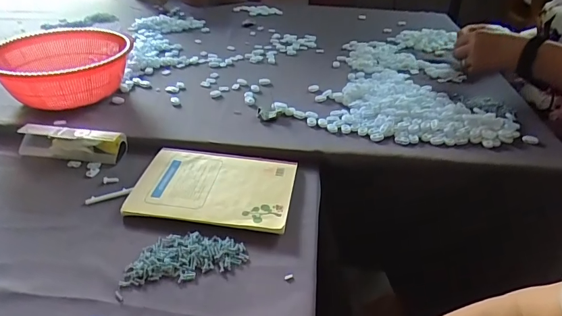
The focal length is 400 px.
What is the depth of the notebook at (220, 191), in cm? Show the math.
Endpoints: (137, 180), (291, 198)
Actual size ≈ 20.9 cm
Size in the image = √((291 - 137)² + (198 - 180)²) = 155 px
Distance = focal length × actual size / size in the image = 400 × 20.9 / 155 = 53.9 cm
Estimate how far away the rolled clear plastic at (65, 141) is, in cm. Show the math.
Endpoints: (16, 131), (127, 143)
Actual size ≈ 16.7 cm
Size in the image = √((127 - 16)² + (143 - 131)²) = 112 px
Distance = focal length × actual size / size in the image = 400 × 16.7 / 112 = 59.6 cm
